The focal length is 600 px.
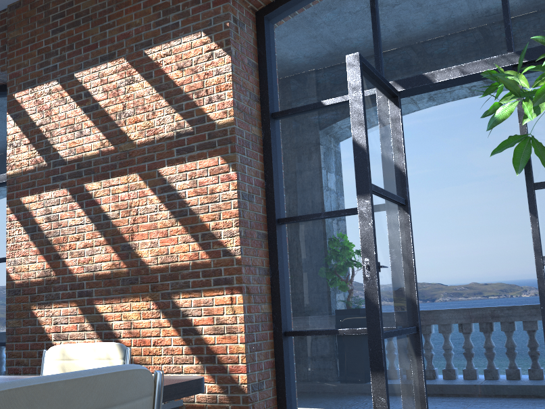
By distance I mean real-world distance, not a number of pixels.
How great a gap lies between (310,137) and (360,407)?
6.42ft

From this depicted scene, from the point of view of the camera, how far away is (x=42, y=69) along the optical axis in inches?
209

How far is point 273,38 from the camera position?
4.76 meters

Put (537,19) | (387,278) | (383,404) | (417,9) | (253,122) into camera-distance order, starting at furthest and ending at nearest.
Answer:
(253,122) > (417,9) > (537,19) > (387,278) > (383,404)

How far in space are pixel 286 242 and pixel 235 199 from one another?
0.57 metres

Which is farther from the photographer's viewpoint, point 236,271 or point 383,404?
point 236,271

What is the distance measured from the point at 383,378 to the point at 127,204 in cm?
245

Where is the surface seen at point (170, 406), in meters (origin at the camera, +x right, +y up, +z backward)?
(-0.34, -0.67, -1.96)

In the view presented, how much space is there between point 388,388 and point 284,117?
2.22m

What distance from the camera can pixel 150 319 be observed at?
4.39 m

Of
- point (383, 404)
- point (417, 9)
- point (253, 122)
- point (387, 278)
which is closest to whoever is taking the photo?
point (383, 404)

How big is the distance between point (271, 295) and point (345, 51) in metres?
1.86

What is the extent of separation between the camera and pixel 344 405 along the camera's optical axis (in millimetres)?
4083

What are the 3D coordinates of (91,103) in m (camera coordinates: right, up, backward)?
(-1.49, 0.83, -4.97)

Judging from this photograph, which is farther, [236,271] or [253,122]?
[253,122]

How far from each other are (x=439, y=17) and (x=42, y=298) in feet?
12.4

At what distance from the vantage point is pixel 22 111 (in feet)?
17.7

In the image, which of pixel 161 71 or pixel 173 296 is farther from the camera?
pixel 161 71

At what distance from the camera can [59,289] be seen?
4881 mm

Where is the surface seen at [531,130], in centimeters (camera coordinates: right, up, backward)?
(149, 42, -348)

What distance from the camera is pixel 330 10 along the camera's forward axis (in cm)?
454

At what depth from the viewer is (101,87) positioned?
4.94 metres

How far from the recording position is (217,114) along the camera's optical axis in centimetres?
433
